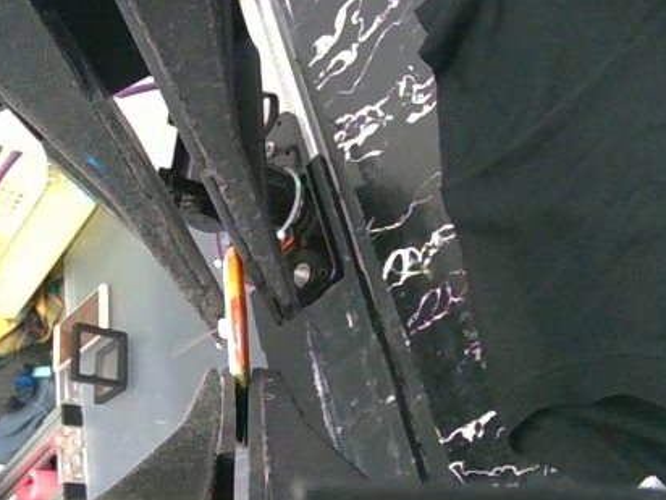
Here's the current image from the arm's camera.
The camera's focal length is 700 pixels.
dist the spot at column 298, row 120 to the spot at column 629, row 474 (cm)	41.2
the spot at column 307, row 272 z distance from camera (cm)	59.1
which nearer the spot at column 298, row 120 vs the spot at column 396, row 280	spot at column 396, row 280
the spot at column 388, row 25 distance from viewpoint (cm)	60.3
